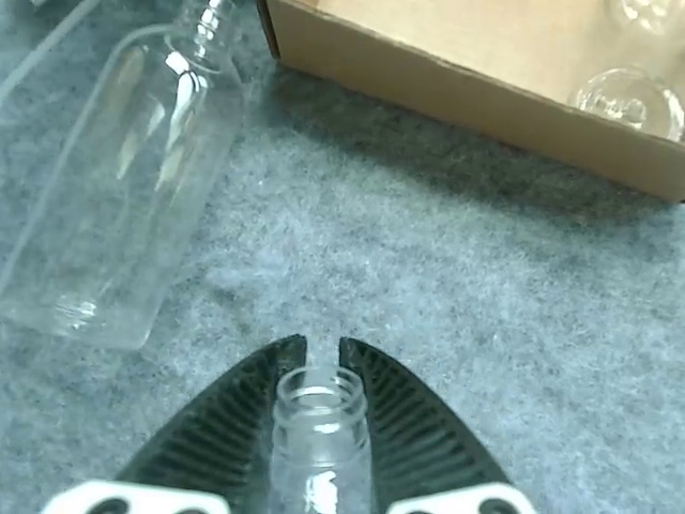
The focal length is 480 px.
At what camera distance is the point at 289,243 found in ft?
0.54

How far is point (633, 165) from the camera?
0.15 m

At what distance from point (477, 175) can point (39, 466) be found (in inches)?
6.82

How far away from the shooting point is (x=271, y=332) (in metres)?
0.16

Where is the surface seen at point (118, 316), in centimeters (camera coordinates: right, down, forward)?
(-7.8, 2.0, 16.1)

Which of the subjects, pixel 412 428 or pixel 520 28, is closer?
pixel 412 428

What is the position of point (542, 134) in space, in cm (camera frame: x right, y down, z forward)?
(5.8, -3.8, 15.0)

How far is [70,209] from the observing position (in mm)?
165

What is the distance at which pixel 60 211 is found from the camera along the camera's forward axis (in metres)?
0.17

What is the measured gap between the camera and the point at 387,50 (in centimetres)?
13.4

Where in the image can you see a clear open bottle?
[318, 428]

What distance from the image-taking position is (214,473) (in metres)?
0.08

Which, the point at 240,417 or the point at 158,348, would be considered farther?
the point at 158,348

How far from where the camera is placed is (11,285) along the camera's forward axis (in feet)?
0.53

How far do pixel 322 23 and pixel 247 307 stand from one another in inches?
3.55

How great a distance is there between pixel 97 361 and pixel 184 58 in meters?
0.11

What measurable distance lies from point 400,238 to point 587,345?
0.230ft
